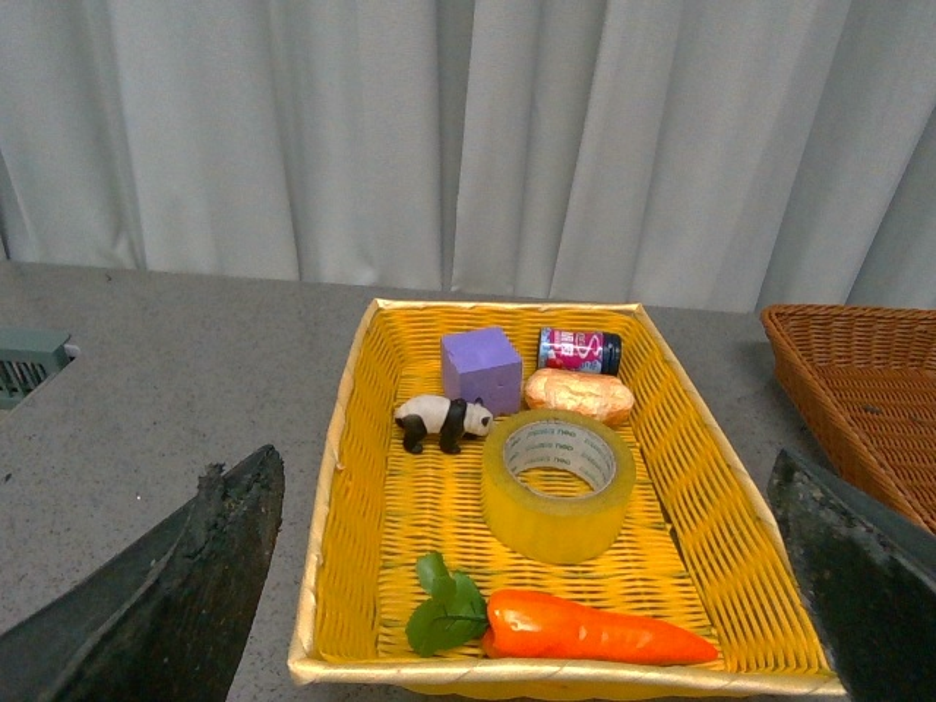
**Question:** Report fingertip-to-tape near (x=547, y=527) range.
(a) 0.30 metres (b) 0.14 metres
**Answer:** a

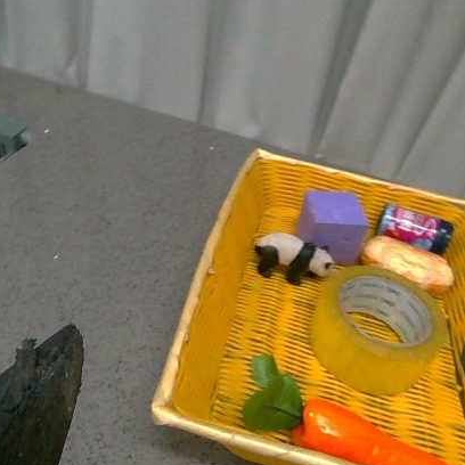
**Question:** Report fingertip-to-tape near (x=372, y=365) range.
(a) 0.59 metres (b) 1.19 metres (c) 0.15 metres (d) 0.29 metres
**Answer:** d

